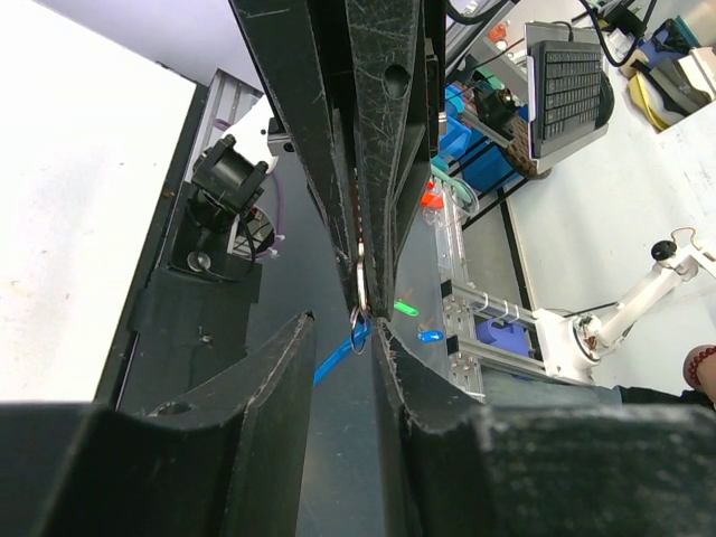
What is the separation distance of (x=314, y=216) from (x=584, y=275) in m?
1.96

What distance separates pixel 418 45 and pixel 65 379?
473 millimetres

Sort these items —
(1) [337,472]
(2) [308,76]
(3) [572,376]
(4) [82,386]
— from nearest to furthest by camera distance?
(2) [308,76]
(4) [82,386]
(1) [337,472]
(3) [572,376]

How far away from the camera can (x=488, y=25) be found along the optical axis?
64.1 centimetres

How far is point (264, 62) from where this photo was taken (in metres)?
0.13

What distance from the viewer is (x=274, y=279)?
2.115ft

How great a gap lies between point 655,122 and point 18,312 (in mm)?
2651

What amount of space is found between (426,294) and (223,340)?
409 mm

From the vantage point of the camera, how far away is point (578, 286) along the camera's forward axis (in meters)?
2.27

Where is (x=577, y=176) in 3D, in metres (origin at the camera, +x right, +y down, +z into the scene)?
(1.241, -0.544, 2.440)

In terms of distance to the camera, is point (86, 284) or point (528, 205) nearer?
point (86, 284)

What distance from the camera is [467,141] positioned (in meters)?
1.08

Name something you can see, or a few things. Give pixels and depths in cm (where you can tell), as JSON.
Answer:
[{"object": "thin wire ring", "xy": [358, 331]}, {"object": "keyboard", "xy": [571, 78], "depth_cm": 64.1}]

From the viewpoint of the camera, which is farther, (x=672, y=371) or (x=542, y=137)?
(x=672, y=371)

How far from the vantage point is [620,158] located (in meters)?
2.27

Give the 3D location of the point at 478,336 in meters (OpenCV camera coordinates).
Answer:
(0.243, 0.124, 0.871)

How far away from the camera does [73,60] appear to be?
23.80 inches

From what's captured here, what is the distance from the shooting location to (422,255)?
0.88m
